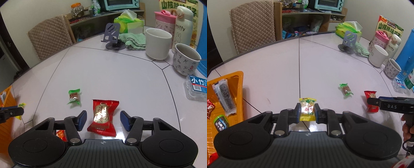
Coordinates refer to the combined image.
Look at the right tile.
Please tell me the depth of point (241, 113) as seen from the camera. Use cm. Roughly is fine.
Roughly 13 cm from the viewpoint.
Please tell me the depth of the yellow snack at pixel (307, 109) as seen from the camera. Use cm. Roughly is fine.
Roughly 15 cm from the viewpoint.
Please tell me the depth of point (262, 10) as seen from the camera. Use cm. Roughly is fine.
Roughly 64 cm from the viewpoint.
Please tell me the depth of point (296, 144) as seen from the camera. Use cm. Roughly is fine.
Roughly 5 cm from the viewpoint.
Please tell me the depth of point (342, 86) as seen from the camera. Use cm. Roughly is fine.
Roughly 27 cm from the viewpoint.
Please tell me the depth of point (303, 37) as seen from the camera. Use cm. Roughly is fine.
Roughly 46 cm from the viewpoint.
